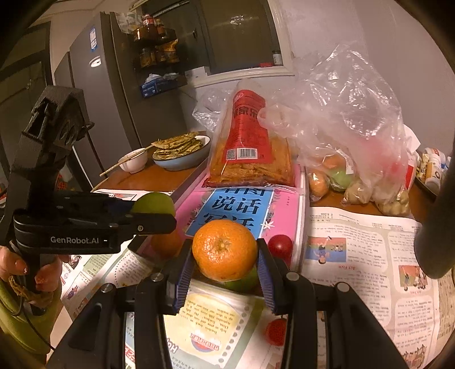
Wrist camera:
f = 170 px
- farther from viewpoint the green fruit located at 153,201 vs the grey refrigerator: the grey refrigerator
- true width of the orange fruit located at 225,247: 40mm
